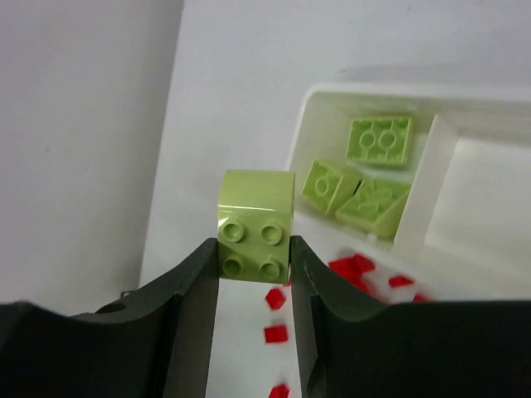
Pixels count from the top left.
- A graduated filter darkens the photo progressively toward its top edge. Which of the green block @ (255,205) or the red two-stud brick @ (275,298) gets darkened more?
1: the red two-stud brick 2: the green block
- 2: the green block
- If the picture were flipped upside down, would the red two-stud brick @ (275,298) be above the green block @ (255,205)?
1: no 2: yes
- 2: yes
- Which statement about distance from the camera is false: the red two-stud brick @ (275,298) is nearer or the green block @ (255,205) is nearer?
1: the green block is nearer 2: the red two-stud brick is nearer
- 2: the red two-stud brick is nearer
- In a nearest-first ordering of the green block @ (255,205) and the red two-stud brick @ (275,298) by distance from the camera, would placing the red two-stud brick @ (275,298) second be wrong or correct?
1: wrong 2: correct
- 2: correct
